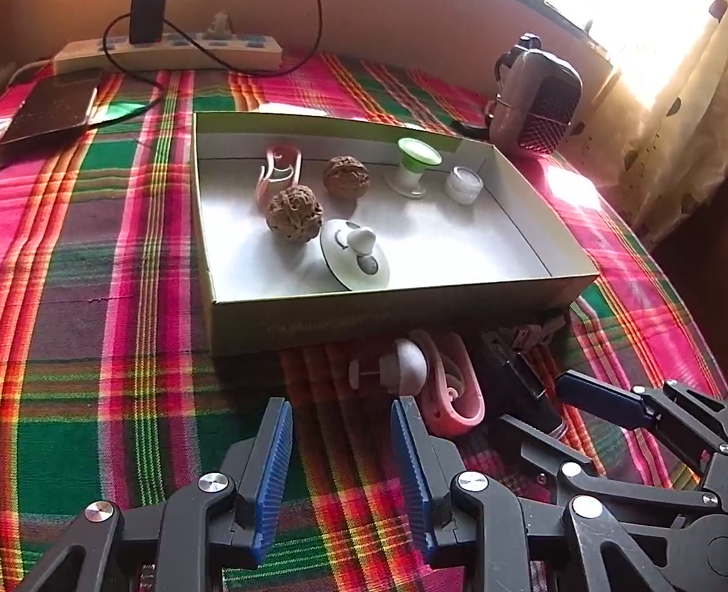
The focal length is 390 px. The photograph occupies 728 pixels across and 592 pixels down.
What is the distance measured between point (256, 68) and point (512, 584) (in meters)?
0.451

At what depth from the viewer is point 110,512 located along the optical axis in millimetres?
59

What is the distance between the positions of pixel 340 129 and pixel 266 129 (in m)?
0.051

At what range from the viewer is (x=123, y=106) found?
24.7 cm

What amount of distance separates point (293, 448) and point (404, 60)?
58.3cm

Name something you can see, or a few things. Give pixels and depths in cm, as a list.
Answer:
- pink clip [456,386]: 16.0 cm
- white knob [407,365]: 14.6 cm

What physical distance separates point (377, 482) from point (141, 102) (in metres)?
0.332

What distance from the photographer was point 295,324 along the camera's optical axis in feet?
0.479

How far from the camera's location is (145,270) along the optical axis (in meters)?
0.161

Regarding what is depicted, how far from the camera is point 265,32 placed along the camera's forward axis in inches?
16.82

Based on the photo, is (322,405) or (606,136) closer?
(322,405)

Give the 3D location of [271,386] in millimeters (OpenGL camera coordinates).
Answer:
(-36, -36, -148)

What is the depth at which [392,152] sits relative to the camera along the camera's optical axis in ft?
0.903

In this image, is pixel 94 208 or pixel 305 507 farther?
pixel 94 208

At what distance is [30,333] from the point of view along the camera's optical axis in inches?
4.73

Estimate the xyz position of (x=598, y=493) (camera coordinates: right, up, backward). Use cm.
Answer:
(8.0, -6.5, -10.0)

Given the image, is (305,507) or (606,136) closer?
(305,507)

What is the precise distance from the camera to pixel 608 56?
57.6 centimetres
